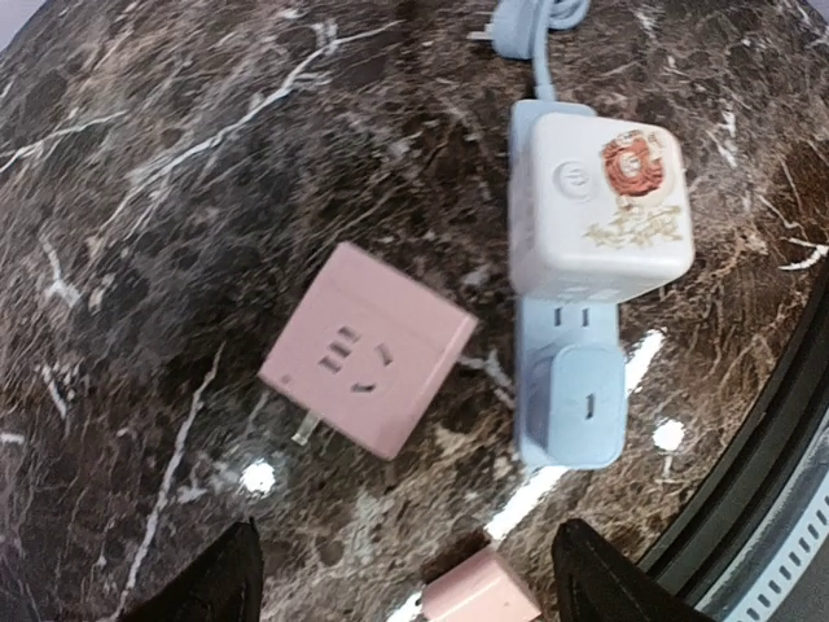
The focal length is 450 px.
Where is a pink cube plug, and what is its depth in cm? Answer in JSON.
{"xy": [367, 350], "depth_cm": 15.5}
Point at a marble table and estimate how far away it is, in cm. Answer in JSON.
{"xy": [156, 195], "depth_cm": 23.5}
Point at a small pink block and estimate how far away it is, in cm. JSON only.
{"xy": [479, 598], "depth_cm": 16.9}
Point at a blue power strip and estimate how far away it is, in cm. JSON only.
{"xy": [570, 415], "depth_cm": 13.7}
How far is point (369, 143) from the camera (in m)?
0.229
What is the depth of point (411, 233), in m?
0.221
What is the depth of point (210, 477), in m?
0.211
